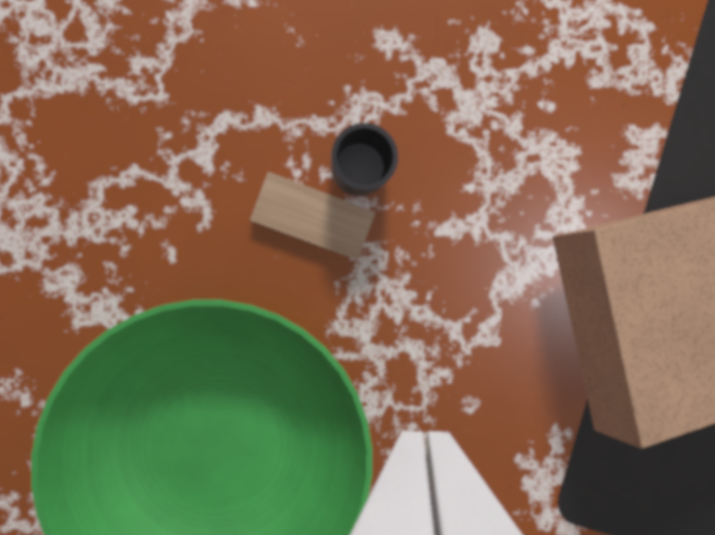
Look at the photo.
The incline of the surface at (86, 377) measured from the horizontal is 60°.
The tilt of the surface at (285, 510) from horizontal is 32°.
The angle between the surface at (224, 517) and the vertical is 84°.
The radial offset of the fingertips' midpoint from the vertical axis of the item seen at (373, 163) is 3 in.
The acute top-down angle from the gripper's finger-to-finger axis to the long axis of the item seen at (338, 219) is 19°.
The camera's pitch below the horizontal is 86°.
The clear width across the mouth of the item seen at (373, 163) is 1 in.
